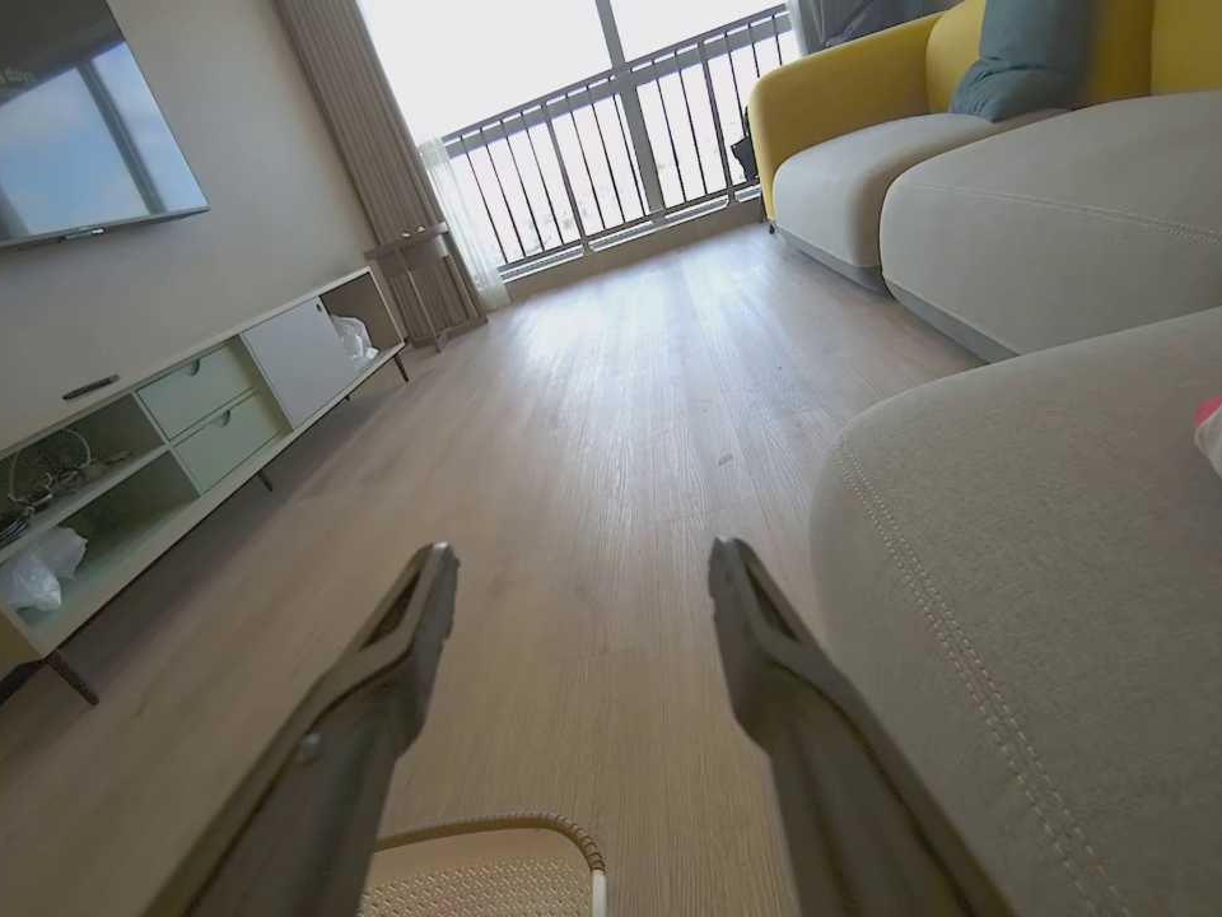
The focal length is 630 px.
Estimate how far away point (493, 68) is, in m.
3.097
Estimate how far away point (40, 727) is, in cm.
118.0
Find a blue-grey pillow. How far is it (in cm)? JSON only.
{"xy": [1027, 71], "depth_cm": 137.9}
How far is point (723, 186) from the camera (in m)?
3.244
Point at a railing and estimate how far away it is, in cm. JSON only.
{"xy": [597, 163], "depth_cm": 325.2}
